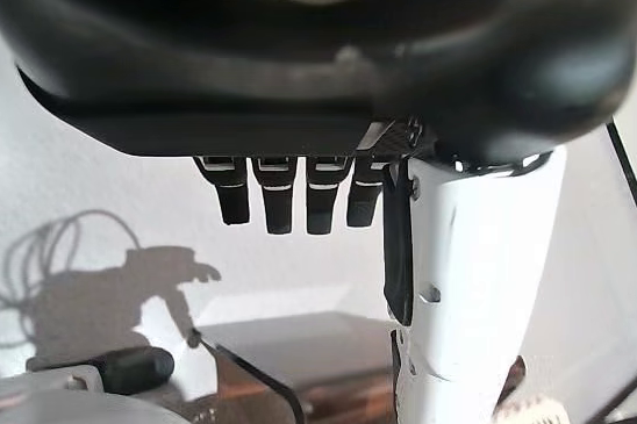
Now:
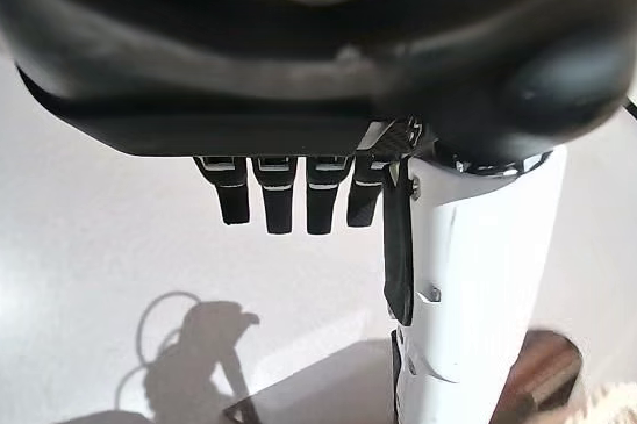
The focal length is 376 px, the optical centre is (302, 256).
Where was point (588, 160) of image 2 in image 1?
[584, 218]
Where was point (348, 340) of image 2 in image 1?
[321, 299]
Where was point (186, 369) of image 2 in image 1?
[168, 273]
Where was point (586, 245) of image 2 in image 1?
[552, 291]
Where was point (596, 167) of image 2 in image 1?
[588, 227]
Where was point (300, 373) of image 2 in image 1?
[270, 313]
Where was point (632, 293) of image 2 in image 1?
[573, 345]
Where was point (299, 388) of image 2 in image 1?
[265, 325]
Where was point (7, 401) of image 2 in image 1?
out of view
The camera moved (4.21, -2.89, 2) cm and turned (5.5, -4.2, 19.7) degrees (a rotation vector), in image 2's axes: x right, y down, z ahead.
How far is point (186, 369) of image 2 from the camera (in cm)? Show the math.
Same point in image 1: (168, 273)
Lens distortion: small
Without the rotation = (168, 273) rotated by (-5.5, 4.2, -19.7) degrees = (216, 347)
Shift in x = 216 - 186 = 30 px
Pixels from centre = 216 - 302 = -86 px
Depth = (focal length · move right - pixels from centre · move ahead) / shift = (376 · 4.21 - (-86) · 2) / 30 = (1582.96 - (-172)) / 30 = 1754.96 / 30 = 58.5 cm
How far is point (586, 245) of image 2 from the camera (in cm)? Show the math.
Same point in image 1: (552, 291)
Lens distortion: small
Without the rotation = (552, 291) rotated by (-5.5, 4.2, -19.7) degrees = (597, 233)
Shift in y = 233 - 245 = -12 px
Pixels from centre = 233 - 256 = -23 px
Depth = (focal length · move down - pixels from centre · move ahead) / shift = (376 · (-2.89) - (-23) · 2) / (-12) = (-1086.64 - (-46)) / (-12) = -1040.64 / (-12) = 86.7 cm
